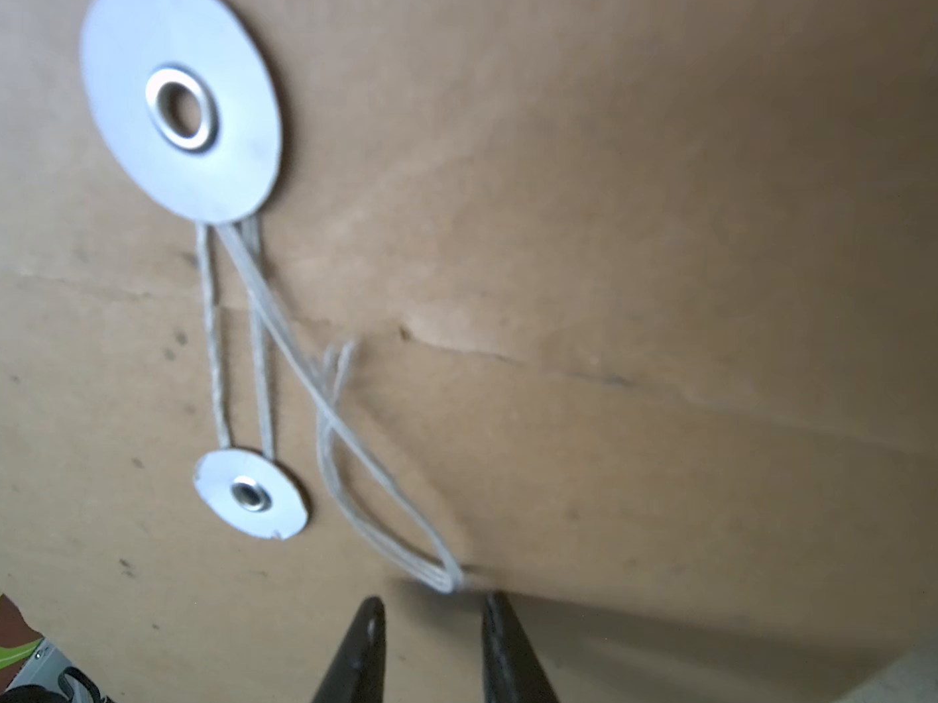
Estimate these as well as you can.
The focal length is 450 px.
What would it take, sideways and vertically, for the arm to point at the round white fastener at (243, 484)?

left 1.6 in / up 0.9 in

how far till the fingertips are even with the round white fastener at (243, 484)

~0.5 in

